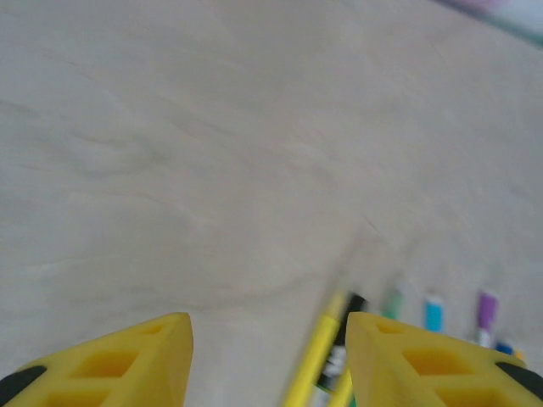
Q: how much do we shift the wrist sideways to center the fingers on the purple cap @ (x=487, y=297)
A: right: 0.220m
Q: how far is the purple cap @ (x=487, y=297) in front of gripper along the direction its pointing
A: approx. 0.187m
